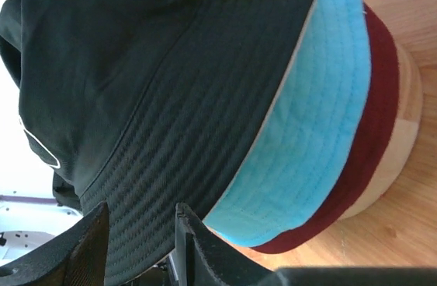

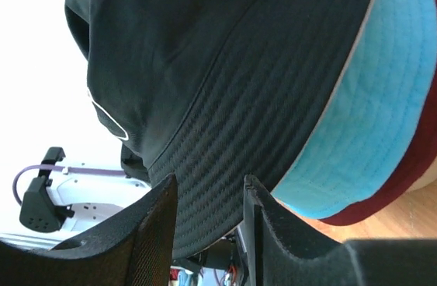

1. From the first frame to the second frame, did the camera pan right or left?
left
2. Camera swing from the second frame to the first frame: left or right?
right
